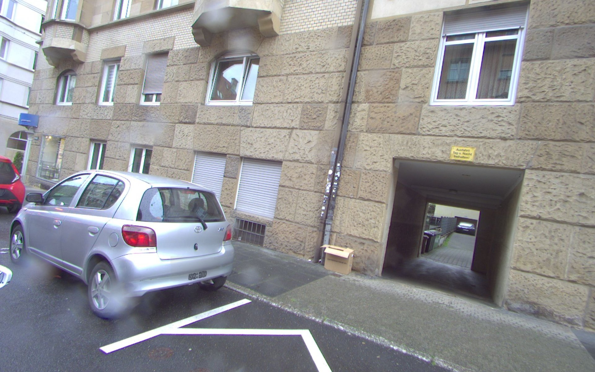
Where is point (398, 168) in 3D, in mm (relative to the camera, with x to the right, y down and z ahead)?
(2189, -540, 6706)

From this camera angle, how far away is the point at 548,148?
494cm

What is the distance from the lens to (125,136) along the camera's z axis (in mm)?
11158

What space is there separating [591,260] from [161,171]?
34.2 ft

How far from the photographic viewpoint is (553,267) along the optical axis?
4810 mm

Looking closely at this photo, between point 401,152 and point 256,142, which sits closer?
point 401,152

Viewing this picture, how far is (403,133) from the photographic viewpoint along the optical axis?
6115mm

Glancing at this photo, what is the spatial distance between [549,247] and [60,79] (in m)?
19.3

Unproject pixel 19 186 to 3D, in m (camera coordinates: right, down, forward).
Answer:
(-7.32, -0.20, 8.01)

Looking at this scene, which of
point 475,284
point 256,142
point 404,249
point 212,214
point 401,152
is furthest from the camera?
point 404,249

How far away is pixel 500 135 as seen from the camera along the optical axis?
5275mm

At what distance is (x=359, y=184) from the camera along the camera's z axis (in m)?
6.48

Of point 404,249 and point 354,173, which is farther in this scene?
point 404,249

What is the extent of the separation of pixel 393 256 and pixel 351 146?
487 centimetres

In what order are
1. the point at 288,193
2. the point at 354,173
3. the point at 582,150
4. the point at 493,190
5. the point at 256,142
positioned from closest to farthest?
the point at 582,150 < the point at 354,173 < the point at 288,193 < the point at 256,142 < the point at 493,190

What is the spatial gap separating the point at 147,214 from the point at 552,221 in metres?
5.87

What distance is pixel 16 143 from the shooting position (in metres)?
30.2

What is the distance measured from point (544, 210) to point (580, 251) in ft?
2.42

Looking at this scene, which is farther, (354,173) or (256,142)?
(256,142)

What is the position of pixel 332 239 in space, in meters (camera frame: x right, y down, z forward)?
(0.75, 0.95, 6.71)

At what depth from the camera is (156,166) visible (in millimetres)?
10092

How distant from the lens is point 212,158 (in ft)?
29.5

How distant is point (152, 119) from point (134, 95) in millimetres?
1592
